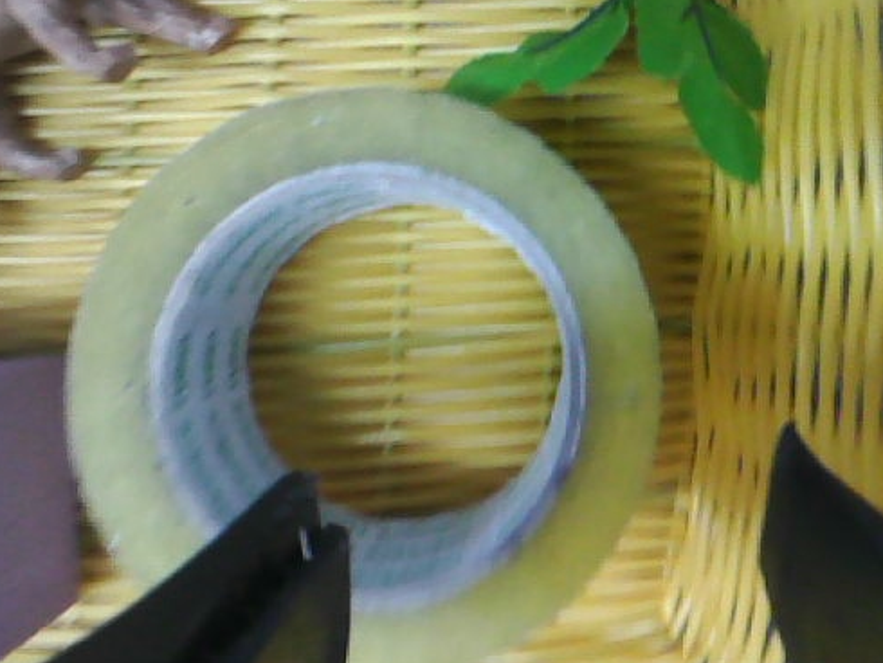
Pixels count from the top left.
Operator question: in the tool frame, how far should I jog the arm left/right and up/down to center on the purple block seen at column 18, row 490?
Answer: left by 0.117 meters, down by 0.040 meters
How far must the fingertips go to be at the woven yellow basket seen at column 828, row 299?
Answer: 0.086 meters
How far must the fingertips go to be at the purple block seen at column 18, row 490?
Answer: 0.142 meters
